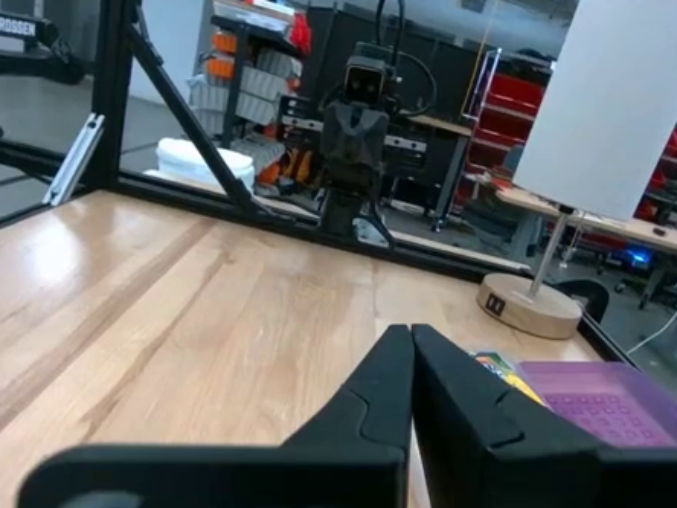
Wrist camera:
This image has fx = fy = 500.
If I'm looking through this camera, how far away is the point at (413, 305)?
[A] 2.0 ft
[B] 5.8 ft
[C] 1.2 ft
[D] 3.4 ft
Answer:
A
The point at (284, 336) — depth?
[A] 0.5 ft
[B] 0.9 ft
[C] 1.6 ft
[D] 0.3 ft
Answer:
C
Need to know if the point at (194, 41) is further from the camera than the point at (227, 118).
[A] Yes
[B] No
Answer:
A
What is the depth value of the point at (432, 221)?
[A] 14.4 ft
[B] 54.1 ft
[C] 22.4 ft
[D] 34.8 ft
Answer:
A
